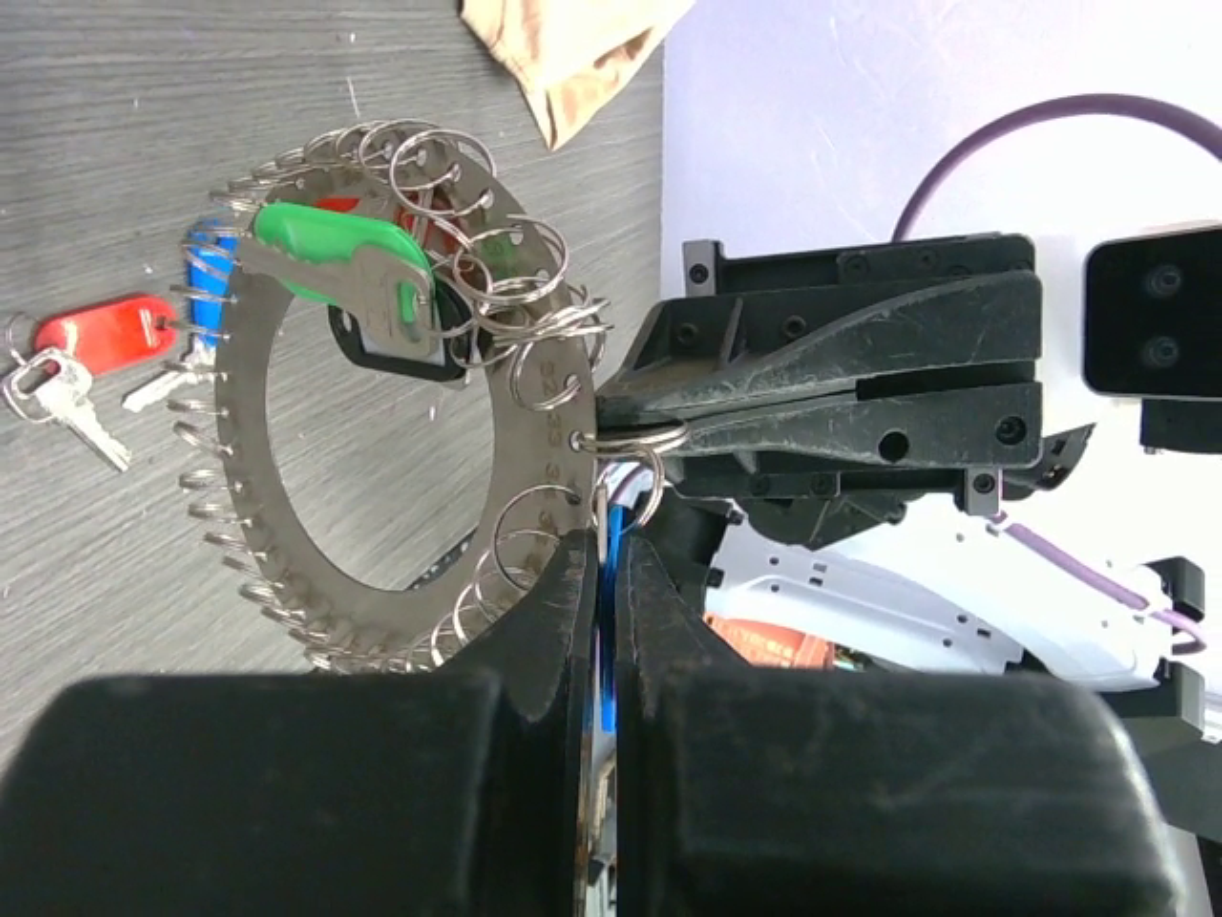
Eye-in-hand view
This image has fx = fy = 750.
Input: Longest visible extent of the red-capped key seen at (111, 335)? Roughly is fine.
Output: ~4 centimetres
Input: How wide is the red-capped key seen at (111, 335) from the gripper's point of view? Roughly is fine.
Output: ~2 centimetres
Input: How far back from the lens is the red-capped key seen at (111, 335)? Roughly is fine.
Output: ~26 centimetres
